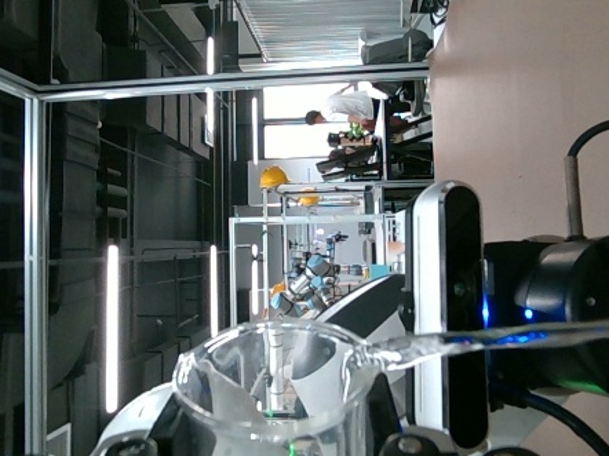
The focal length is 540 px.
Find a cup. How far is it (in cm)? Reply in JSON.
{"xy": [272, 393], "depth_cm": 16.2}
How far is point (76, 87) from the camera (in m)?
1.577
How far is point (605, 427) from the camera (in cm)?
48.8
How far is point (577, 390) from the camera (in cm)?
25.7
